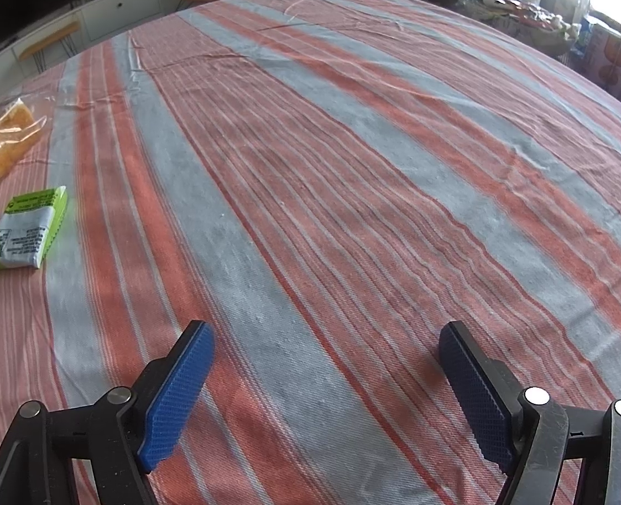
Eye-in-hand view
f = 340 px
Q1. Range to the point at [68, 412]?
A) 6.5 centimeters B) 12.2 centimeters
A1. A)

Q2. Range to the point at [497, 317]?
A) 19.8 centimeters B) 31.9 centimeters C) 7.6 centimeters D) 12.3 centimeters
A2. D)

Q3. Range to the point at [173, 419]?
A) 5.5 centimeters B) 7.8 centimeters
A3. B)

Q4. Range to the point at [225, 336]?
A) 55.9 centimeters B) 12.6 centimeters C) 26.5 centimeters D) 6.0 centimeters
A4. B)

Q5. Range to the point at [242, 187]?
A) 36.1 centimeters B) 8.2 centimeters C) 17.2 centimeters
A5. C)

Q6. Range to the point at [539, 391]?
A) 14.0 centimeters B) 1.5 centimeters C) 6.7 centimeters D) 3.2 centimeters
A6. C)

